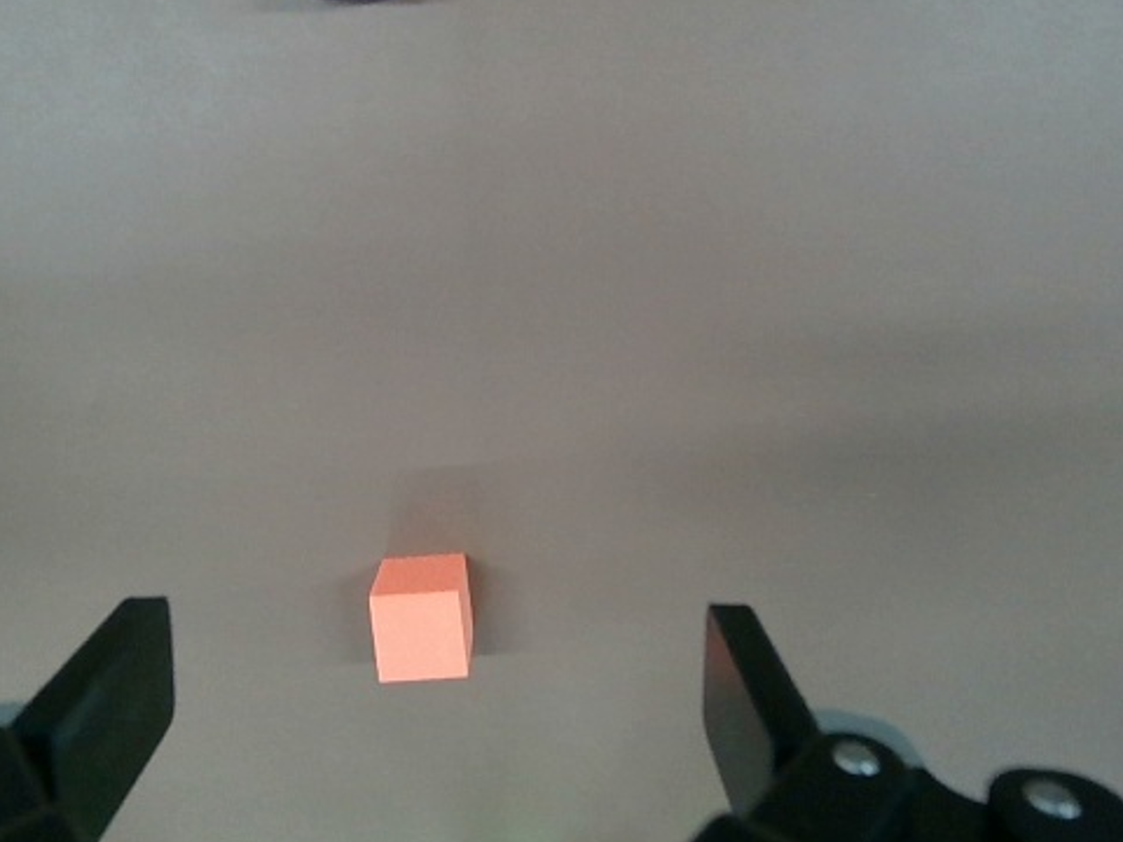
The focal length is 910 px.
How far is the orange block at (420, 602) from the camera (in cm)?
60.2
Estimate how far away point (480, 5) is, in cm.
58.8
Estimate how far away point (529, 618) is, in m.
0.662
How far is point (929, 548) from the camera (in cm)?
65.1
